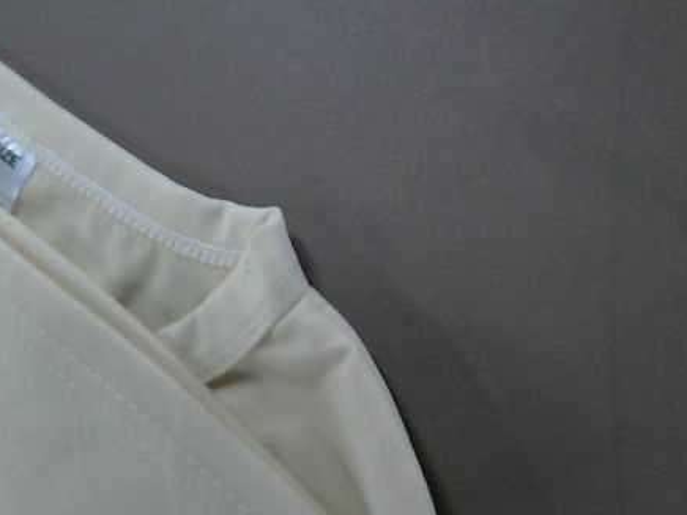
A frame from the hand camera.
The spot at pixel 668,259 lies at roughly 15.6cm from the camera.
The spot at pixel 278,200 is at a depth of 18.0cm.
The z-distance from the camera to the spot at pixel 163,498 is 17.3cm.
Between the spot at pixel 18,98 and the spot at pixel 530,317, the one closer to the camera is the spot at pixel 530,317.
The range from the camera to the spot at pixel 585,144 is 16.4cm.
The distance from the spot at pixel 18,98 to the spot at pixel 599,177 is 15.1cm.
The spot at pixel 599,177 appears at a camera distance of 16.2cm.
The spot at pixel 163,498 and the spot at pixel 585,144 sit about 12.9cm from each other.
